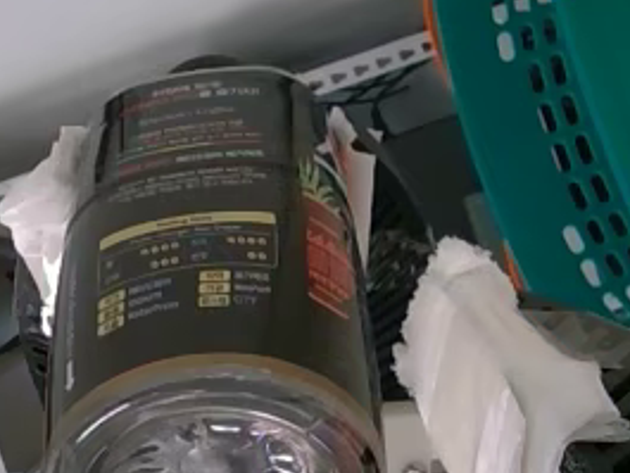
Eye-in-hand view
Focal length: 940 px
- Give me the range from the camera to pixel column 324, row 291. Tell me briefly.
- Around 17.5 centimeters.
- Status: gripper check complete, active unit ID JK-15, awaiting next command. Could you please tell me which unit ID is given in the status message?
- The active unit ID is JK-15.
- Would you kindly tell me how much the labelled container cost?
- Sorry, the photo can't show its price.
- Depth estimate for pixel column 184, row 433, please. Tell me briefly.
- 15.8 centimeters or so.
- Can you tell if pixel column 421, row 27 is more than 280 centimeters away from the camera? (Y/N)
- N
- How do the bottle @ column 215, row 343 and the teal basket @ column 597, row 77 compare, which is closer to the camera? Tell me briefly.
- The bottle is nearer.
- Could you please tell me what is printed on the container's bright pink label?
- The label is mostly black, not pink.
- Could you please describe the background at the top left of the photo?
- A plain, pale greyish surface.
